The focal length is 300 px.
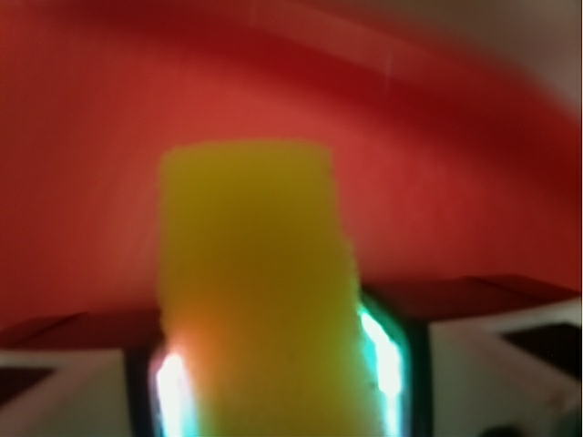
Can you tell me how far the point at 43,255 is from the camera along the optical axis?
80mm

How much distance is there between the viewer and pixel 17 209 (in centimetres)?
8.0

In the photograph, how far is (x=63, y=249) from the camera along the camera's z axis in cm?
8.1

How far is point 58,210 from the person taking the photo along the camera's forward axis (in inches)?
3.21

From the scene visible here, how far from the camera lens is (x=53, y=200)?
0.268 ft
